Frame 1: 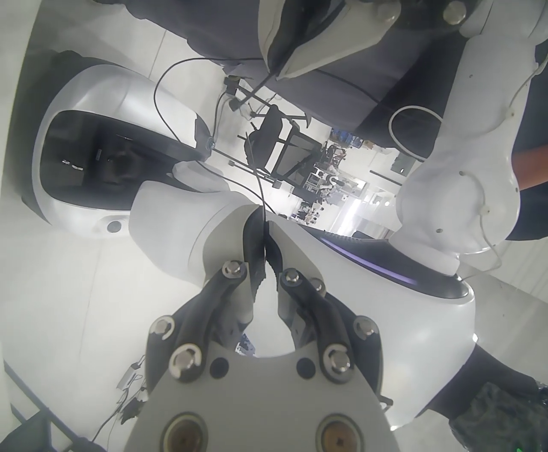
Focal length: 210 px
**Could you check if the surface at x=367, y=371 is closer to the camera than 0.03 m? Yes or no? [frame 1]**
No

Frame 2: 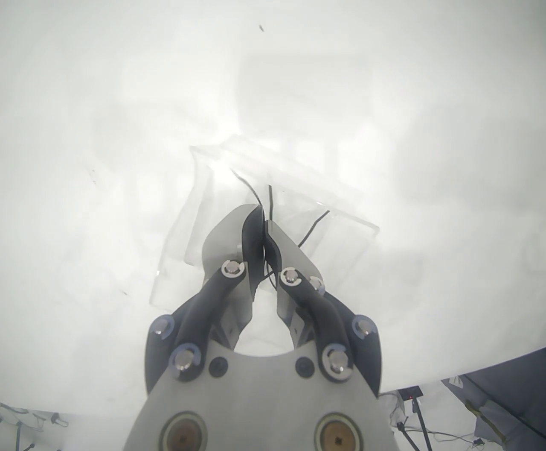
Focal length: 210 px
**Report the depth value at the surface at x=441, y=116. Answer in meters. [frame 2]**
0.113

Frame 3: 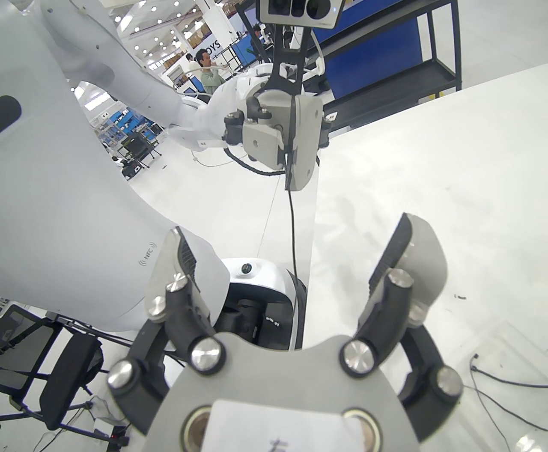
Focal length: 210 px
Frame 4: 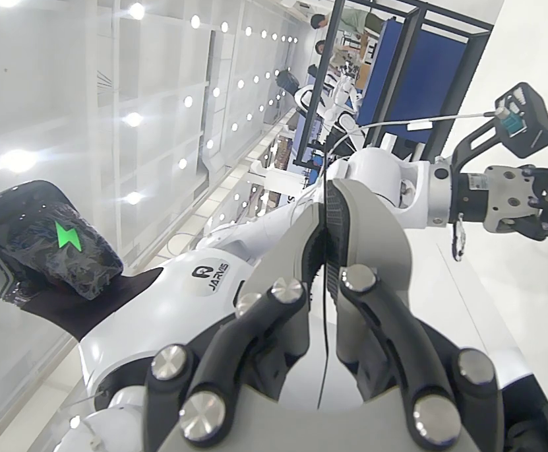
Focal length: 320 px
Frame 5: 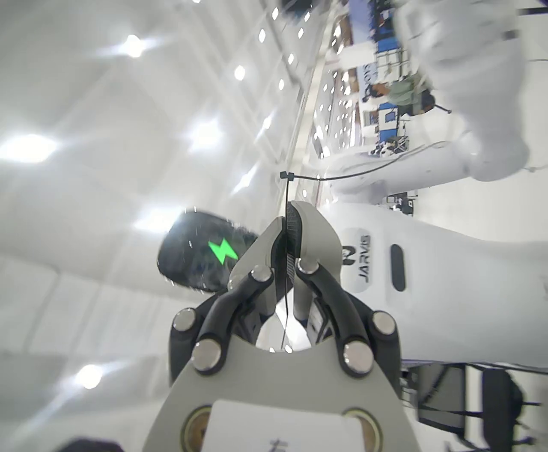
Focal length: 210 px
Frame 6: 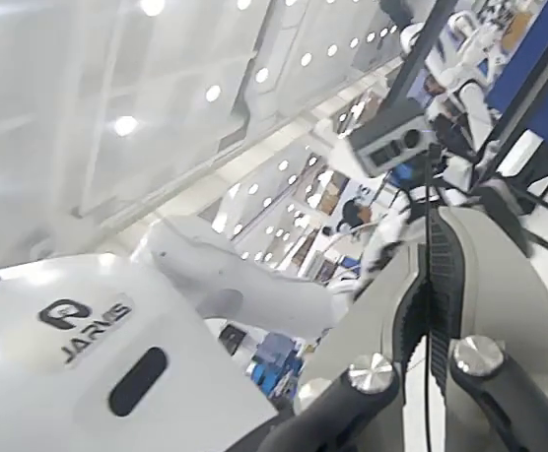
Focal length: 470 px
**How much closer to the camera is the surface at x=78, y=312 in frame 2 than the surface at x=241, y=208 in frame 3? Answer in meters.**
1.647

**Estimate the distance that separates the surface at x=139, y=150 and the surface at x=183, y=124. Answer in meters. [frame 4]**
1.042

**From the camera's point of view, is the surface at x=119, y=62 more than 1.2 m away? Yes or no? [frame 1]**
No

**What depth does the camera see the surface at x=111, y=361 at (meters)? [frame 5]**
3.151

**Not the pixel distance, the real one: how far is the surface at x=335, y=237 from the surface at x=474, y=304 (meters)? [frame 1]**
0.201

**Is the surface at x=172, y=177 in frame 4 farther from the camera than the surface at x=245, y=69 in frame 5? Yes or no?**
Yes

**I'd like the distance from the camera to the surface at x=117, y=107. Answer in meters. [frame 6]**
4.614

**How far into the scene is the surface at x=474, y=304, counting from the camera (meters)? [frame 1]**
0.250

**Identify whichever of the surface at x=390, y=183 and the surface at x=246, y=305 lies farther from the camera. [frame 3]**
surface at x=246, y=305

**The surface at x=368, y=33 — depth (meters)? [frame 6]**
6.038

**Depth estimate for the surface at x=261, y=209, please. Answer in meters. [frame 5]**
4.806

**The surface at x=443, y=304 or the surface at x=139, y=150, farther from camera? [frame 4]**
surface at x=139, y=150

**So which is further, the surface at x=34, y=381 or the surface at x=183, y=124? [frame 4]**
surface at x=183, y=124

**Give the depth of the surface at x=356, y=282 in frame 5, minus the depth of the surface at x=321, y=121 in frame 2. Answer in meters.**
0.171

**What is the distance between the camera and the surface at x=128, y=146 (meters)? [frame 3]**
4.052

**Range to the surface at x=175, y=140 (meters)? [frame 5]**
3.268

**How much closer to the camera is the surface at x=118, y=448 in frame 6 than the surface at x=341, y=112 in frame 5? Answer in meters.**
5.391

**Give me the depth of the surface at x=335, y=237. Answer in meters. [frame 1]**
0.341

